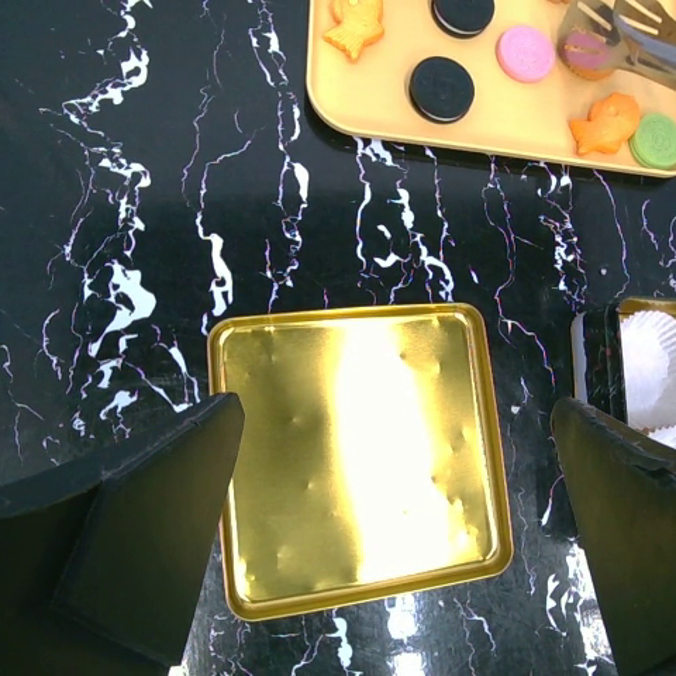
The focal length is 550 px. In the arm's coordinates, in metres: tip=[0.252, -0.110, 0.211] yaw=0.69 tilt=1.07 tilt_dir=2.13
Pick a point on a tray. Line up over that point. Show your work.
Tray: pixel (366, 496)
Spot straight below the gripper: (326, 431)
Offset right in the image ~ 0.027 m
Offset up in the image ~ -0.039 m
Image right, in the arm's axes = (cos(yaw), sin(yaw)) = (cos(0.69), sin(0.69)) = (0.771, 0.637)
Image up, in the arm's axes = (-sin(yaw), cos(yaw)) = (-0.637, 0.771)
Move = offset right * image right + offset up * image up = 0.027 * (0.771, 0.637) + (-0.039) * (-0.637, 0.771) = (0.046, -0.013) m
Goal = tip + move = (0.252, -0.110) + (0.046, -0.013) = (0.298, -0.123) m
Distance to move = sqrt(0.046**2 + (-0.013)**2) = 0.048 m
Lined up before moving (within 0.02 m)? 0.048 >= 0.02, so no
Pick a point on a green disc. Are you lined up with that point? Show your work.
Green disc: pixel (658, 141)
Spot straight below the gripper: (326, 431)
Offset right in the image ~ 0.246 m
Offset up in the image ~ 0.225 m
Image right, in the arm's axes = (cos(yaw), sin(yaw)) = (cos(0.69), sin(0.69)) = (0.771, 0.637)
Image up, in the arm's axes = (-sin(yaw), cos(yaw)) = (-0.637, 0.771)
Move = offset right * image right + offset up * image up = 0.246 * (0.771, 0.637) + 0.225 * (-0.637, 0.771) = (0.046, 0.330) m
Goal = tip + move = (0.252, -0.110) + (0.046, 0.330) = (0.298, 0.220) m
Distance to move = sqrt(0.046**2 + 0.330**2) = 0.333 m
Lined up (within 0.02 m)? 0.333 >= 0.02, so no
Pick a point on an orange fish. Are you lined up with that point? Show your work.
Orange fish: pixel (614, 119)
Spot straight below the gripper: (326, 431)
Offset right in the image ~ 0.204 m
Offset up in the image ~ 0.233 m
Image right, in the arm's axes = (cos(yaw), sin(yaw)) = (cos(0.69), sin(0.69)) = (0.771, 0.637)
Image up, in the arm's axes = (-sin(yaw), cos(yaw)) = (-0.637, 0.771)
Move = offset right * image right + offset up * image up = 0.204 * (0.771, 0.637) + 0.233 * (-0.637, 0.771) = (0.009, 0.310) m
Goal = tip + move = (0.252, -0.110) + (0.009, 0.310) = (0.261, 0.200) m
Distance to move = sqrt(0.009**2 + 0.310**2) = 0.310 m
Lined up (within 0.02 m)? 0.310 >= 0.02, so no
